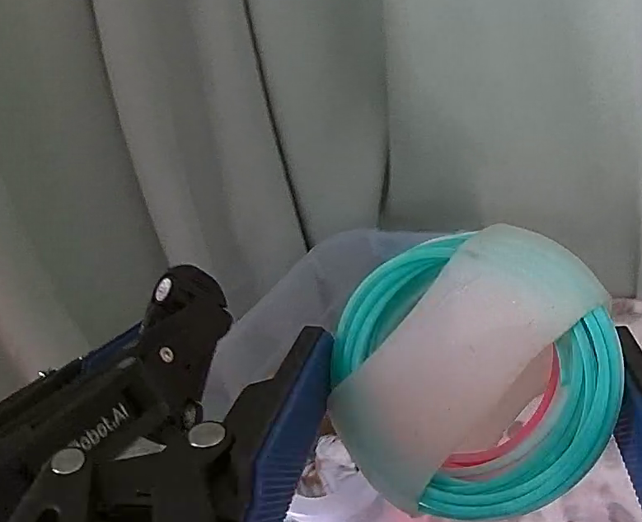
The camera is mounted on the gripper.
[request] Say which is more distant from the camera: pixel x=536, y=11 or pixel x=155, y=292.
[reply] pixel x=536, y=11
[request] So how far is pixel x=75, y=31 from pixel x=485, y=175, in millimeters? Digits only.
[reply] 422
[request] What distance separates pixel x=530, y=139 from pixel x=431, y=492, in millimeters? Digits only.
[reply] 403
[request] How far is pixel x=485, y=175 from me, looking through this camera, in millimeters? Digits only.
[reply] 471
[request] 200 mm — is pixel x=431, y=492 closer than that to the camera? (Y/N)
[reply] Y
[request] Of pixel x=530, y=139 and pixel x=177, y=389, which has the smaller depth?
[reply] pixel x=177, y=389
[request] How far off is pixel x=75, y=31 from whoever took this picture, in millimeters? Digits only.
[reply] 399
